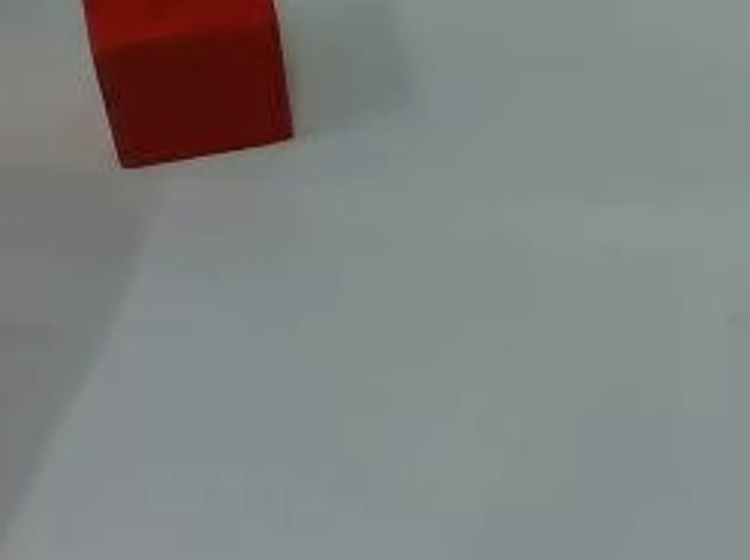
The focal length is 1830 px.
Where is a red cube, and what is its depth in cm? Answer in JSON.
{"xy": [182, 25], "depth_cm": 48.7}
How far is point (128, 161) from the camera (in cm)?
51.5
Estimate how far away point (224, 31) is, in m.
0.49
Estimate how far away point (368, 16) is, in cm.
55.8
